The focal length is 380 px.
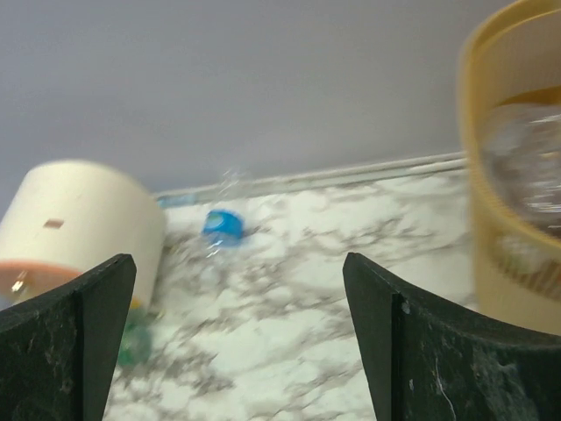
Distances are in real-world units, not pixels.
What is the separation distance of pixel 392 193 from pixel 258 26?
12.77 inches

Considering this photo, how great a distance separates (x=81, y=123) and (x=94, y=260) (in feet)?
0.896

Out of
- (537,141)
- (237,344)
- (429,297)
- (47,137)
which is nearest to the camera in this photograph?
(429,297)

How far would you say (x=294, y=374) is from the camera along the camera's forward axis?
52.1cm

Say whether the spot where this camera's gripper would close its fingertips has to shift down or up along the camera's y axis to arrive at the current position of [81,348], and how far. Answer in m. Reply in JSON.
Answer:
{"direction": "down", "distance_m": 0.018}

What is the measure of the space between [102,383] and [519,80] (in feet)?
1.299

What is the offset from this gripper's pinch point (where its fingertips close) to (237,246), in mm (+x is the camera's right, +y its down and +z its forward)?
(-58, 43, 512)

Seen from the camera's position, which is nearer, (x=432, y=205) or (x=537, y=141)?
(x=537, y=141)

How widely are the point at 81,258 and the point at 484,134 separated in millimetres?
457

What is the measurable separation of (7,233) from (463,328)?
56.5cm

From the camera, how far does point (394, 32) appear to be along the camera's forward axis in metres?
0.450

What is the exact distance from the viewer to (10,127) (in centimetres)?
64.3

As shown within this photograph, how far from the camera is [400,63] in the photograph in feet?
1.593

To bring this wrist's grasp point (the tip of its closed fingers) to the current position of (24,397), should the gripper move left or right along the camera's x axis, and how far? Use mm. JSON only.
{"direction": "left", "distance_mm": 36}

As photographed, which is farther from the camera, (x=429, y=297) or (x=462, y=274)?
(x=462, y=274)

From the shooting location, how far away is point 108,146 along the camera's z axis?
66.9cm

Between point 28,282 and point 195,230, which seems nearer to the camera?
point 28,282

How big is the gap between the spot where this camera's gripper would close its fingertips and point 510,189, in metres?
0.189

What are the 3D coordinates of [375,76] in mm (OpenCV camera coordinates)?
(123, -174, 505)

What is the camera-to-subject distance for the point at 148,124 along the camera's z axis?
0.612m

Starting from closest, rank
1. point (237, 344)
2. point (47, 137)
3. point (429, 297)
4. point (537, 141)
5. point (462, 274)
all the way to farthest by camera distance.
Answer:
point (429, 297), point (537, 141), point (462, 274), point (237, 344), point (47, 137)

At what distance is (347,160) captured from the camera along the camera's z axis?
653 mm

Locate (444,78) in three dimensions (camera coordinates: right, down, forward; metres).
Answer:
(0.210, -0.169, 0.501)

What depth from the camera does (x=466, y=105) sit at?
0.956ft

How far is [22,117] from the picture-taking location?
0.620m

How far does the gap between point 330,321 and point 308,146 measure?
0.279 m

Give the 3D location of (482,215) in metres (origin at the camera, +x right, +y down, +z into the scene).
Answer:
(0.147, 0.004, 0.286)
